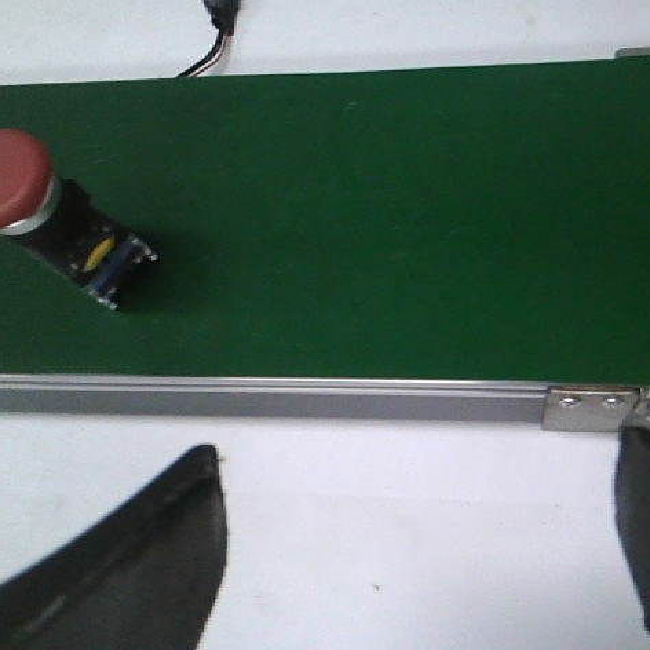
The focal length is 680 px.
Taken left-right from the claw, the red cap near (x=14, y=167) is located 14.0cm to the left.
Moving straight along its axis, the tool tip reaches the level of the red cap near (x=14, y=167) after 13.5cm.
